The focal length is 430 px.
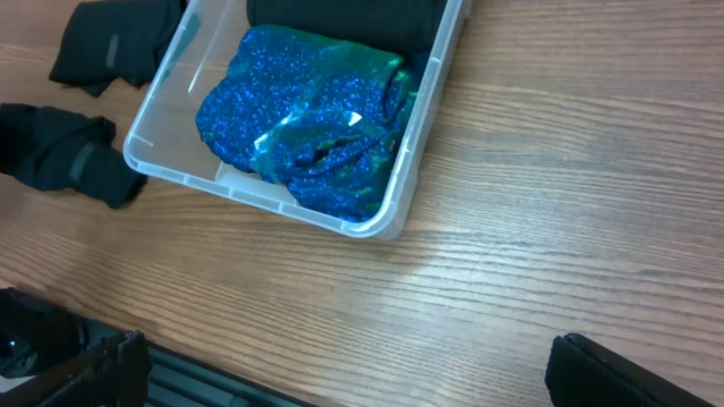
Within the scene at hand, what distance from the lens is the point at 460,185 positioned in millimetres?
448

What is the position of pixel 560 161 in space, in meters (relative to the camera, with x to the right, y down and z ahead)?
(0.196, -0.041, 0.429)

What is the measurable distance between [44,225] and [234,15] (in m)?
0.41

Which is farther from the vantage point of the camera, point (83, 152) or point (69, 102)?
point (69, 102)

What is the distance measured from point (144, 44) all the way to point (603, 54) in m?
0.57

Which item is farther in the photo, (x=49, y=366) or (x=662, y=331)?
(x=49, y=366)

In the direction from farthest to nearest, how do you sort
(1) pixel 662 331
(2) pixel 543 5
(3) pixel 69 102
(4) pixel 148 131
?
(3) pixel 69 102, (2) pixel 543 5, (4) pixel 148 131, (1) pixel 662 331

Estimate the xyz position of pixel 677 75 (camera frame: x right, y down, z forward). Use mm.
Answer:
(306, -124, 422)

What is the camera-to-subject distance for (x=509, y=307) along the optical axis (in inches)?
15.96

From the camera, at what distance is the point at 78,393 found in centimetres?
7.0

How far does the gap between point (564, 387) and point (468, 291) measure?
1.103ft

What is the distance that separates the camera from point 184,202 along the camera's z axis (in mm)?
534

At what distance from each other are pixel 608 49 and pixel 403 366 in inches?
15.08

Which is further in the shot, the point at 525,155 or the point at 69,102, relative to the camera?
the point at 69,102

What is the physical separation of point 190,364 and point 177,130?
0.26m

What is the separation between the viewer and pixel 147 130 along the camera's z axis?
1.367 ft

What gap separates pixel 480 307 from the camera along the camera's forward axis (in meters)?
0.41

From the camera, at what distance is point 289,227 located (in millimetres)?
486

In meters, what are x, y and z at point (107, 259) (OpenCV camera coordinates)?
(-0.330, 0.073, 0.543)

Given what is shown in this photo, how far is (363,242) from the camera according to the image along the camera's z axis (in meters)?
0.46

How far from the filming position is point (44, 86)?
26.30 inches

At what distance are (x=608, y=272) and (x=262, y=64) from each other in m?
0.38

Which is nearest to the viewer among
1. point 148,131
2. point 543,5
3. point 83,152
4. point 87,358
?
point 87,358
